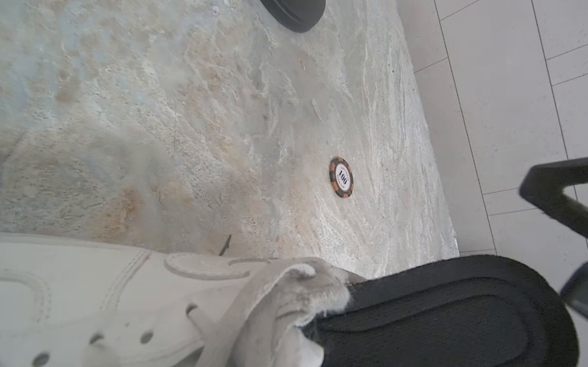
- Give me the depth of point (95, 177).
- It's roughly 15.7 centimetres from the lens.
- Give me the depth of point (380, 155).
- It's roughly 41.8 centimetres from the lens.
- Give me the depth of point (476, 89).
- It's roughly 58.4 centimetres from the lens.
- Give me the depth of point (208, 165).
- It's roughly 21.2 centimetres from the lens.
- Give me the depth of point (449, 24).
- It's roughly 58.7 centimetres from the lens.
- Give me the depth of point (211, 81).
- It's roughly 22.8 centimetres from the lens.
